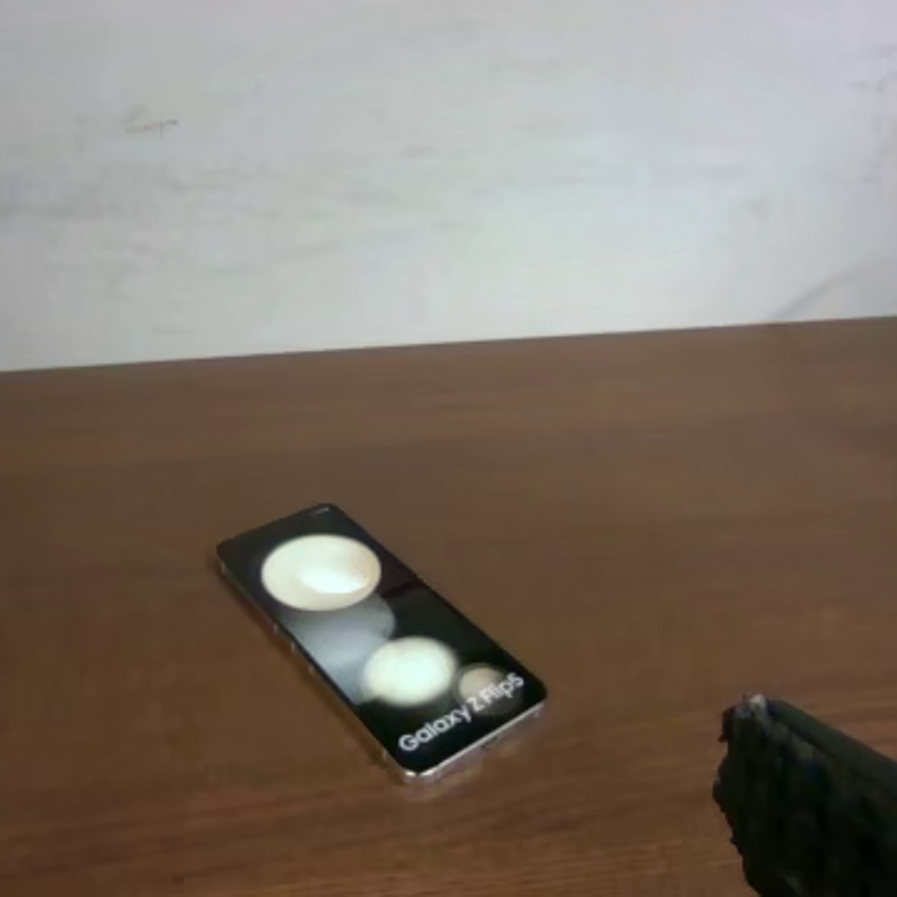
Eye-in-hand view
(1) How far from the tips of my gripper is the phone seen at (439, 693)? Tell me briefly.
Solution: Around 23.1 centimeters to the phone.
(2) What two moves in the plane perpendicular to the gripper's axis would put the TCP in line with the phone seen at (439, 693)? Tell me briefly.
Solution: Move 3.0 centimeters to the right and 15.2 centimeters down.
